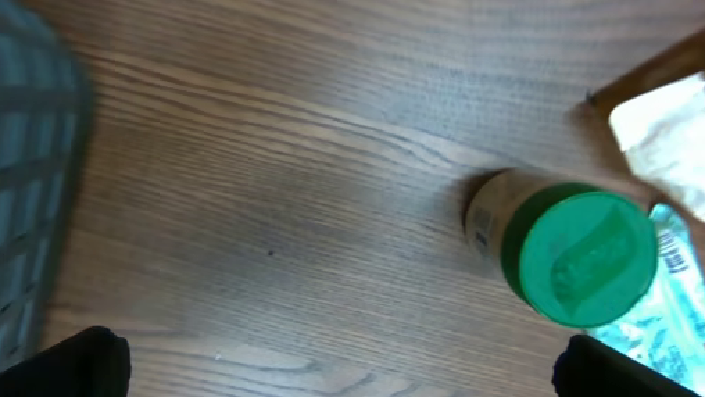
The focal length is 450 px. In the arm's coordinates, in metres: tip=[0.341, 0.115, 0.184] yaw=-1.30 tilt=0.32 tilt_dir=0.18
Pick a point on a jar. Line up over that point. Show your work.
Jar: at (573, 254)
Spot straight below the gripper: (327, 208)
Gap right in the image ≈ 0.111 m
Gap up in the image ≈ -0.007 m
Image right, in the arm's axes = (cos(yaw), sin(yaw)) = (cos(-1.30), sin(-1.30)) = (0.267, -0.964)
Image up, in the arm's axes = (-sin(yaw), cos(yaw)) = (0.964, 0.267)
Move = gap right × image right + gap up × image up = 0.111 × (0.267, -0.964) + (-0.007) × (0.964, 0.267) = (0.023, -0.109) m
Target = tip + move = (0.341, 0.115) + (0.023, -0.109) = (0.364, 0.006) m
Distance to move = √(0.023² + (-0.109)²) = 0.111 m
Lined up before the move (within 0.02 m)? 0.111 ≥ 0.02, so no
